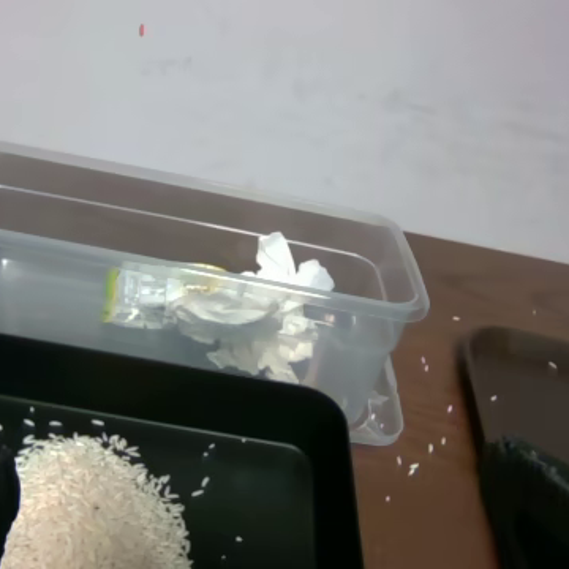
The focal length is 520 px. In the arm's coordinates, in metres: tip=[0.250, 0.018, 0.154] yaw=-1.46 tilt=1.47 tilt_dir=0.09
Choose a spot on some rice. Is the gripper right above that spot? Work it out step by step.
Rice: at (100, 520)
Going straight down, the gripper lands: below the image
Error right in the image ≈ -0.042 m
Error up in the image ≈ 0.088 m
Image right, in the arm's axes = (cos(yaw), sin(yaw)) = (cos(-1.46), sin(-1.46)) = (0.111, -0.994)
Image up, in the arm's axes = (-sin(yaw), cos(yaw)) = (0.994, 0.111)
Move = error right × image right + error up × image up = -0.042 × (0.111, -0.994) + 0.088 × (0.994, 0.111) = (0.083, 0.052) m
New position = tip + move = (0.250, 0.018) + (0.083, 0.052) = (0.333, 0.070) m
Distance to move = √(0.083² + 0.052²) = 0.098 m
Lined up (within 0.02 m)? 0.098 ≥ 0.02, so no
